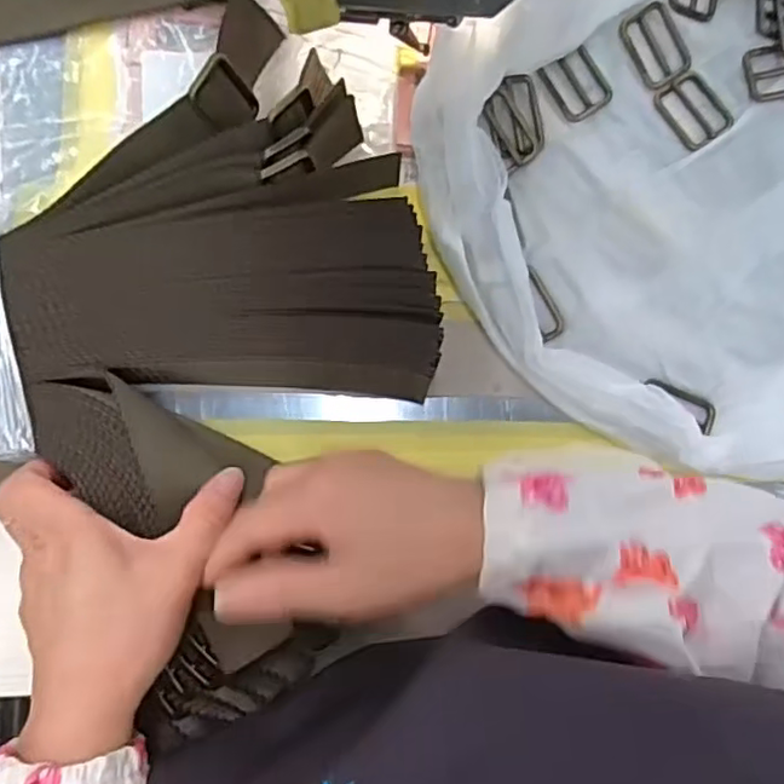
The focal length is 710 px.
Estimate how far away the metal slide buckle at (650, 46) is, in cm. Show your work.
Edges: (636, 11), (673, 81)
Physical span ≈ 4.6 cm
Apparent span = √((673 - 636)² + (81 - 11)²) = 79 px
Depth = focal length · physical span / apparent span = 710 · 4.6 / 79 = 41.3 cm
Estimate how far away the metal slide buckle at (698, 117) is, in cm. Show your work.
Edges: (670, 80), (714, 140)
Physical span ≈ 4.2 cm
Apparent span = √((714 - 670)² + (140 - 80)²) = 74 px
Depth = focal length · physical span / apparent span = 710 · 4.2 / 74 = 40.3 cm
